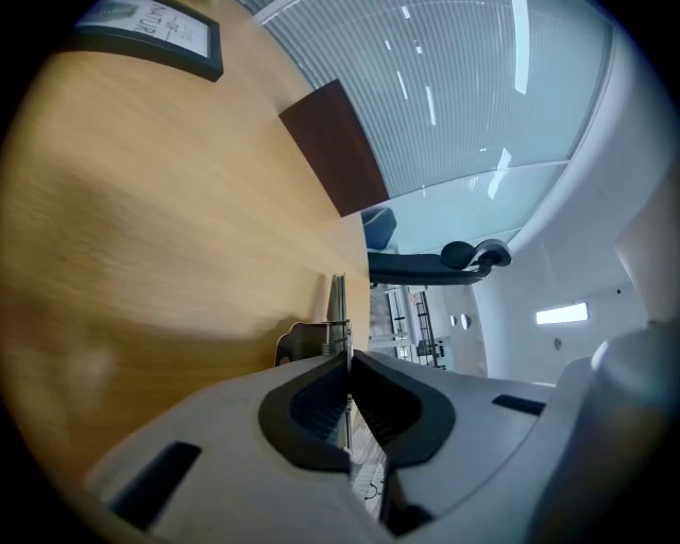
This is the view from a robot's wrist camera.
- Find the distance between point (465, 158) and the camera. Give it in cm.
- 66.9 cm
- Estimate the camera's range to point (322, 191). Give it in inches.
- 10.2 in
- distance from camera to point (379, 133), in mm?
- 584 mm
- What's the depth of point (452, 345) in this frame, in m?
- 3.534 m
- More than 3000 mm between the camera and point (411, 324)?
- no
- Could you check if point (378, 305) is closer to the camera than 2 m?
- no
